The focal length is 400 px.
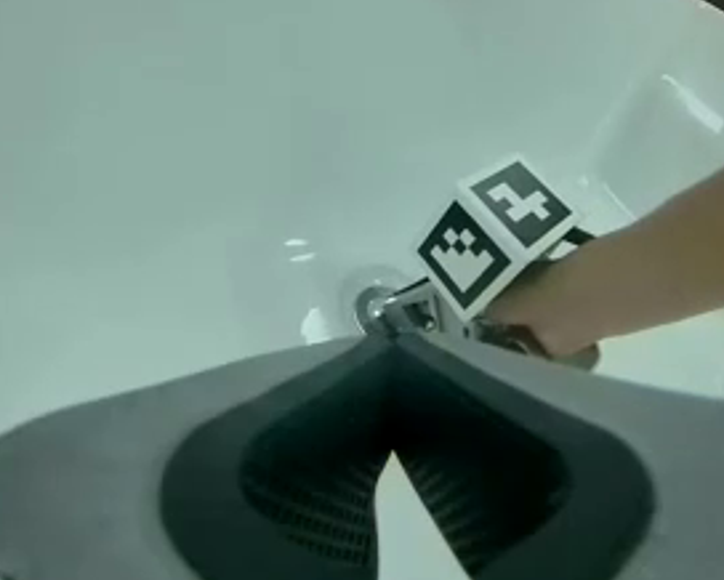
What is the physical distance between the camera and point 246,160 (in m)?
0.352

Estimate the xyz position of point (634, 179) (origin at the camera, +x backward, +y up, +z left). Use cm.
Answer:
(-65.8, 18.0, -52.6)

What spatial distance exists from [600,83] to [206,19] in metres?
0.610

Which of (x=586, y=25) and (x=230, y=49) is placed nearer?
(x=230, y=49)

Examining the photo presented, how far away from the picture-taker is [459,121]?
1.447ft

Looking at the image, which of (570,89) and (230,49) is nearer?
(230,49)

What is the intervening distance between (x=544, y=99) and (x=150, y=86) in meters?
0.497

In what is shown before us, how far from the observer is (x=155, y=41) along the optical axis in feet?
0.770

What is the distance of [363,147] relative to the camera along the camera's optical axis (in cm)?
40.4

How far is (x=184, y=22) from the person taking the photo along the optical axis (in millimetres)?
233

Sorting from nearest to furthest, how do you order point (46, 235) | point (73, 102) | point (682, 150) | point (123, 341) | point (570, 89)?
point (73, 102) < point (46, 235) < point (123, 341) < point (570, 89) < point (682, 150)

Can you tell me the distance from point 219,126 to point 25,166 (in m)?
0.159

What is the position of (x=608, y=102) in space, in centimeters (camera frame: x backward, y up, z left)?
(-59.0, 31.1, -44.9)

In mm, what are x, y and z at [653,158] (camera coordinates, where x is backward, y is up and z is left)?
(-627, 214, -557)

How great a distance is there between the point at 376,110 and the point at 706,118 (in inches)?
26.10

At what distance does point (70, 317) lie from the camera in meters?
0.360

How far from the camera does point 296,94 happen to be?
0.323m

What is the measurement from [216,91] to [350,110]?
13.1 cm

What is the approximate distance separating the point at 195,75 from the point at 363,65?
0.153 m

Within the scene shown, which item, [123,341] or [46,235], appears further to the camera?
[123,341]

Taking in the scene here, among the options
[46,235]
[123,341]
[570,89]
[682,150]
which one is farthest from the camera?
[682,150]

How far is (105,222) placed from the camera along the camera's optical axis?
325mm

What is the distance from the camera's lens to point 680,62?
0.553m
